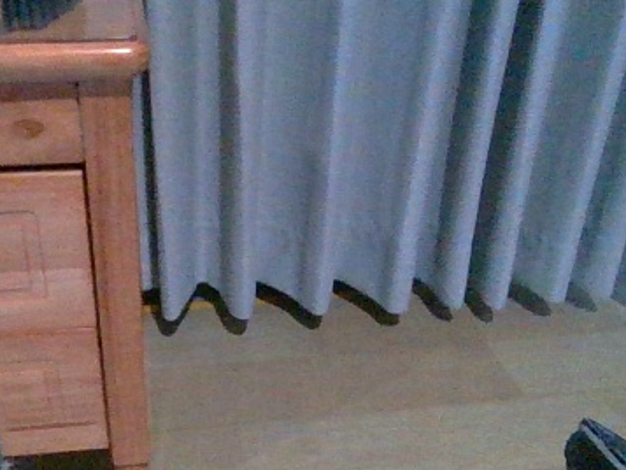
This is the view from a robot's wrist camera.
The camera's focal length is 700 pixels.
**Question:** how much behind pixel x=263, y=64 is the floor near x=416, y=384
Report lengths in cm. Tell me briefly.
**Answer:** My estimate is 15.9 centimeters.

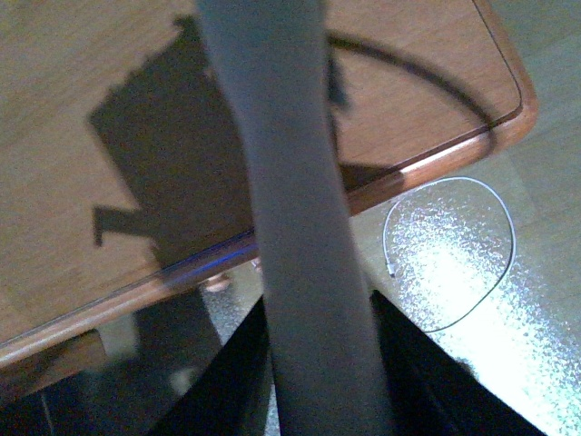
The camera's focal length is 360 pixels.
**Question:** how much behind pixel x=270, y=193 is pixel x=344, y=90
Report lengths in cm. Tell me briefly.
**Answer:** My estimate is 4.8 centimeters.

